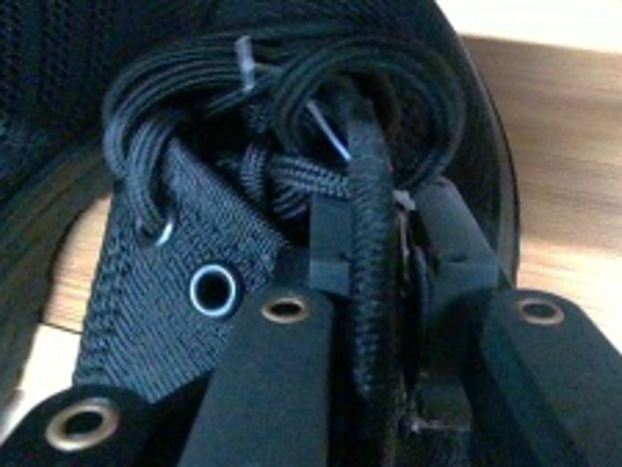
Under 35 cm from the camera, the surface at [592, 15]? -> Yes.
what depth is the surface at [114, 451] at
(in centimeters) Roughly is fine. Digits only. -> 6
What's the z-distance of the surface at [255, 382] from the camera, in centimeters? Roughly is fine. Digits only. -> 6
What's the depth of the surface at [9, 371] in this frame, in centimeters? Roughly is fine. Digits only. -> 18
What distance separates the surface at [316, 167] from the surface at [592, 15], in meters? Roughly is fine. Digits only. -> 0.19
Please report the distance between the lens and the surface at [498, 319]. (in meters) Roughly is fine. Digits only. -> 0.07
